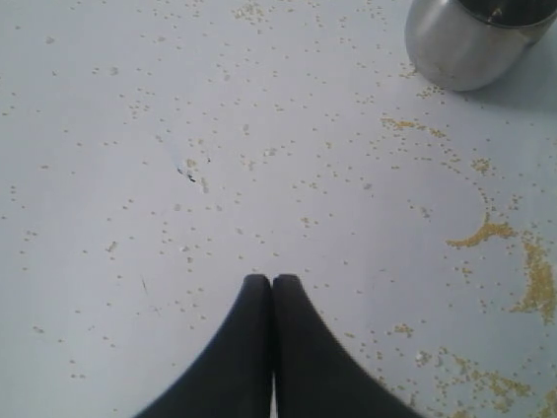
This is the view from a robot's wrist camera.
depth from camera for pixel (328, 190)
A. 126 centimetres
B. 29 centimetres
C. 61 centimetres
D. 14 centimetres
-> B
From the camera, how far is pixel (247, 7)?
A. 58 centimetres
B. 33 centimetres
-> B
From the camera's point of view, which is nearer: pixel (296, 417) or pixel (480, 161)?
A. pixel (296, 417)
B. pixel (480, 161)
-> A
